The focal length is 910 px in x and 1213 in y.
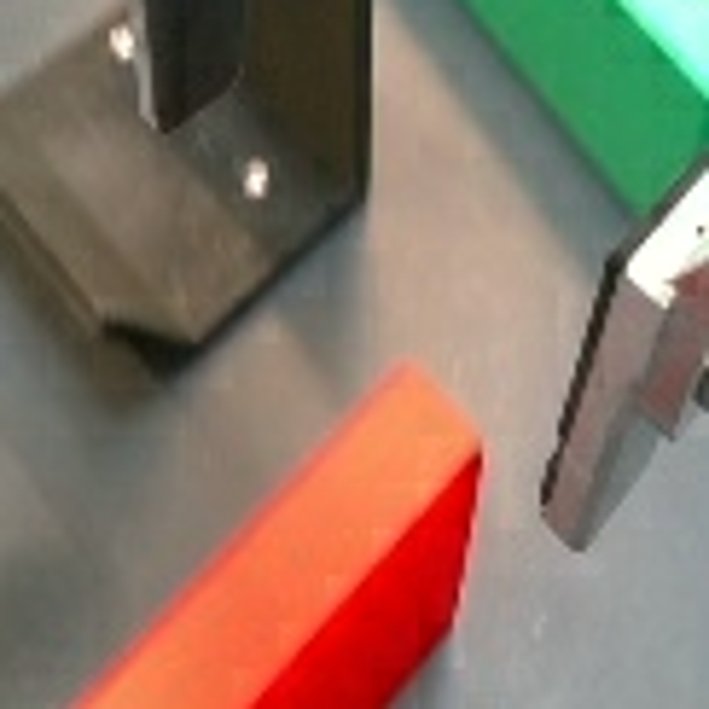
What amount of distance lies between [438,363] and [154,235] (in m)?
0.098

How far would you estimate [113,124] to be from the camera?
0.324 meters

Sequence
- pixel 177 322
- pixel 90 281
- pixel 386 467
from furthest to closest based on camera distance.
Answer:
pixel 177 322 > pixel 90 281 > pixel 386 467

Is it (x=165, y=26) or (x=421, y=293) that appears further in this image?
(x=421, y=293)

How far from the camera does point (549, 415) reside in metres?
0.275

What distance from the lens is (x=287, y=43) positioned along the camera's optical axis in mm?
300

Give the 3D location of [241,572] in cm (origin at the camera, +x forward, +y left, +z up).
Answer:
(17.8, 2.3, -3.2)

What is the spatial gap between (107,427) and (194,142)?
0.290 ft

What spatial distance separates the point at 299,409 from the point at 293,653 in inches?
4.28

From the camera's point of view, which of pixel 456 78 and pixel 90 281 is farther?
pixel 456 78

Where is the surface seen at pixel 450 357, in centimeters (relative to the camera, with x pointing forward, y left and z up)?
(28.5, -2.9, -0.1)

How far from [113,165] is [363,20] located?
97mm

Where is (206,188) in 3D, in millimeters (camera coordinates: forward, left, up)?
(309, 50, 42)

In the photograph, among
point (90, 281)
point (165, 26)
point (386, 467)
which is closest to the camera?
point (165, 26)

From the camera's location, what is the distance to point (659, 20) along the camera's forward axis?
0.929 ft

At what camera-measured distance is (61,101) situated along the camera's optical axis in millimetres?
329

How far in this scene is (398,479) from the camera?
189 millimetres

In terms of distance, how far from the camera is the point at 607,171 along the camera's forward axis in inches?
12.53

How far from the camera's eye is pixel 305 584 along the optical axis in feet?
0.581

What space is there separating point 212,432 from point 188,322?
0.029 m

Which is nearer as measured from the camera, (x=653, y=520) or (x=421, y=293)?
(x=653, y=520)

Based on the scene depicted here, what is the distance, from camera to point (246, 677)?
16.8 cm

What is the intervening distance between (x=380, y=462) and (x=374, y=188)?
0.142 metres
